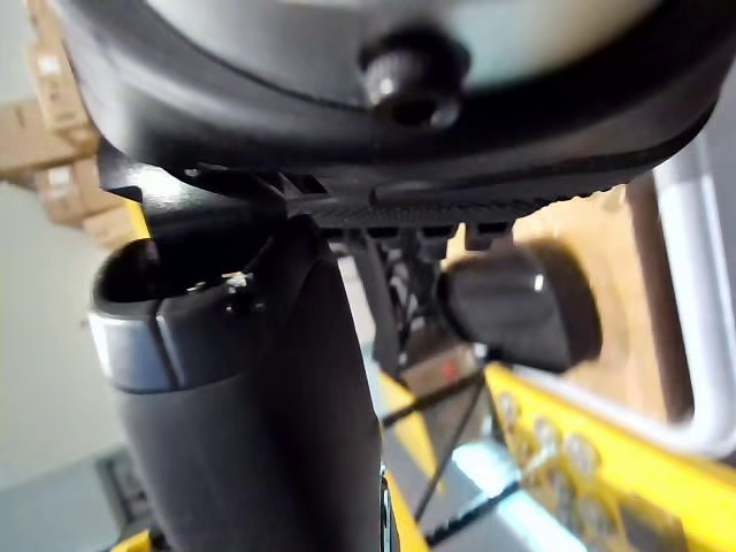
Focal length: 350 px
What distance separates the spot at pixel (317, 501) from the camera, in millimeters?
I'd estimate 72 mm.
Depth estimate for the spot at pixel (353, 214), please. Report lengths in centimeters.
Estimated at 8 cm.
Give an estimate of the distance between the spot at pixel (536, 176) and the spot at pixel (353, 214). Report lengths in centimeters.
About 4 cm, straight-line.
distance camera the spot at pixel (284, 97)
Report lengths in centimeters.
About 5 cm.
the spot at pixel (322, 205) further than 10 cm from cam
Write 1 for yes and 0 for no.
0
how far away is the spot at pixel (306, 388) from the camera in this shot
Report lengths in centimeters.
It's 7 cm away.
